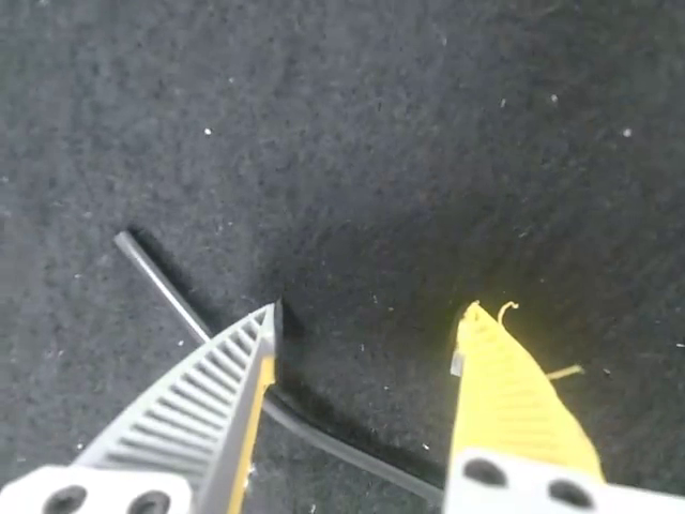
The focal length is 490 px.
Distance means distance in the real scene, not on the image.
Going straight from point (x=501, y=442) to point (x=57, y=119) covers 105 millimeters.
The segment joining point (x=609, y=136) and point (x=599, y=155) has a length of 4 millimeters.
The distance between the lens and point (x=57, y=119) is 102 millimeters.
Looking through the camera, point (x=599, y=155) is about 107 millimeters away.
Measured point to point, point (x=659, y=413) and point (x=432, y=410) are 61 millimeters apart.
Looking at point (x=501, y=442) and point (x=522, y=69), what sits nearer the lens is point (x=501, y=442).
